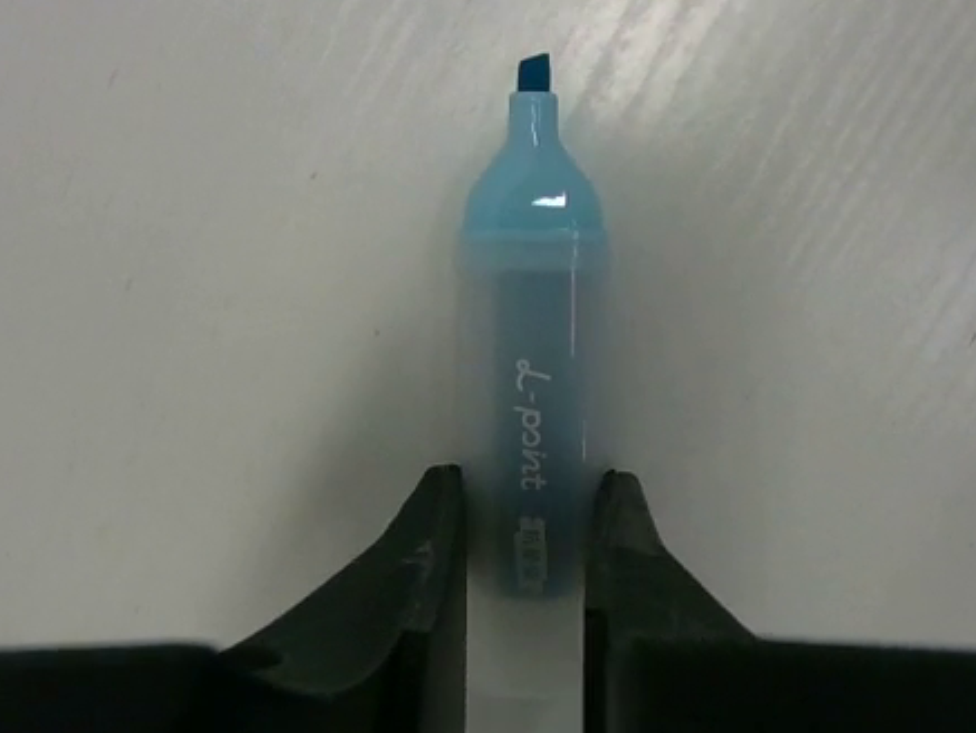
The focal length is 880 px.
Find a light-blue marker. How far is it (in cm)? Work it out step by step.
Pixel: (530, 242)
Edges: (533, 59), (533, 595)
Size in the image = 595 - 59 = 536 px
Physical size ≈ 8.4 cm
Depth = focal length · physical size / size in the image = 880 · 8.4 / 536 = 13.8 cm
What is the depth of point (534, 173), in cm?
12.9
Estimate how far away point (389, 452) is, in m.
0.15
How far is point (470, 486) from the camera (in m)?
0.14
